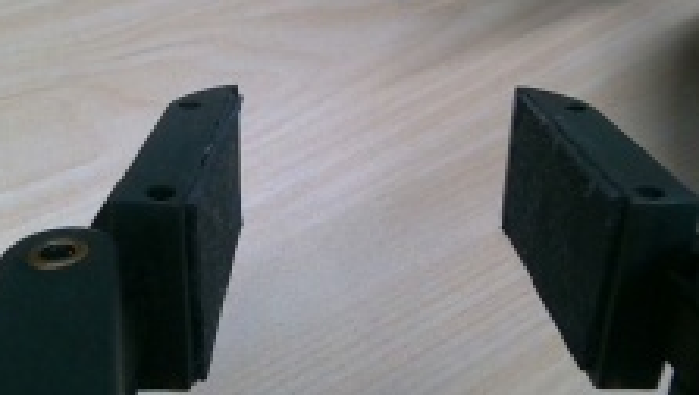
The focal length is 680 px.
range to the point at 29,17	0.199 m
camera-nearest of the point at 42,217 and the point at 133,274	the point at 133,274
d(the point at 42,217, the point at 120,362)	0.121 m
